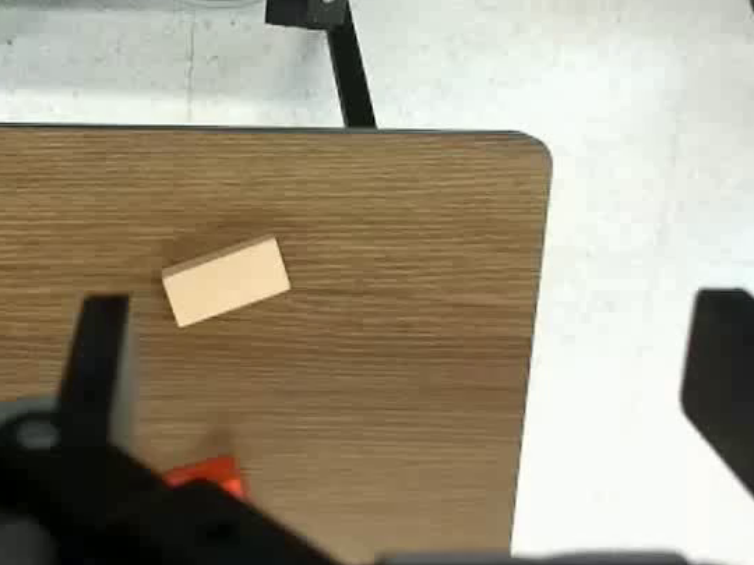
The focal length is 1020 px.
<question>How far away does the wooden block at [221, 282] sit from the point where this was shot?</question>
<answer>51.9 cm.</answer>
